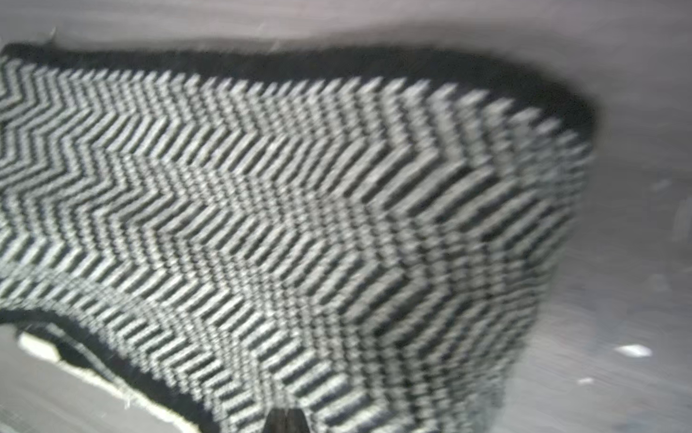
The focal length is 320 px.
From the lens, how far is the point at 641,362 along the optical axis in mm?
157

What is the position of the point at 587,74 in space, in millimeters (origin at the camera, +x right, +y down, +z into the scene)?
(100, -55, 157)

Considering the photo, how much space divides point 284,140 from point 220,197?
0.044 m

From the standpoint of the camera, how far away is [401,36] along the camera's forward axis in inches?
6.49

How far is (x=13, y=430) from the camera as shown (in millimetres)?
234

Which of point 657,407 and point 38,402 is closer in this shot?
point 657,407

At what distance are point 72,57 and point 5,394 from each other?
0.932 feet

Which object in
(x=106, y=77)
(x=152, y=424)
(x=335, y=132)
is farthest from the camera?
(x=152, y=424)

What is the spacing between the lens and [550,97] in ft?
0.504

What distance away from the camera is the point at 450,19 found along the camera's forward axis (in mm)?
163

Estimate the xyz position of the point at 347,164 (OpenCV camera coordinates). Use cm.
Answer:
(-0.1, -2.2, 15.0)

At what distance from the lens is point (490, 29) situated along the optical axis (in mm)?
161

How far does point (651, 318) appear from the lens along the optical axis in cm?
15.6

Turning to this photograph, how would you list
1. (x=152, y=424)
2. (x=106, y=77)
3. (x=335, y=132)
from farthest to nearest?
(x=152, y=424) > (x=106, y=77) > (x=335, y=132)

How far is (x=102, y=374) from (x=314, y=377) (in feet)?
0.556

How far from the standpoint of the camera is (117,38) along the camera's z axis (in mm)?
192

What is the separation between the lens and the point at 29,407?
0.755 ft

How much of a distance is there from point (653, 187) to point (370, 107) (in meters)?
0.121

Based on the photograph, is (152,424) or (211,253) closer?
(211,253)

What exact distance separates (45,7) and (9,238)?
0.159 meters

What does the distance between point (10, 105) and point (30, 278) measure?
0.106 meters

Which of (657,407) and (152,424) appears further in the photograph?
(152,424)

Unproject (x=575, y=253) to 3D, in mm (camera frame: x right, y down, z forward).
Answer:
(100, 17, 159)
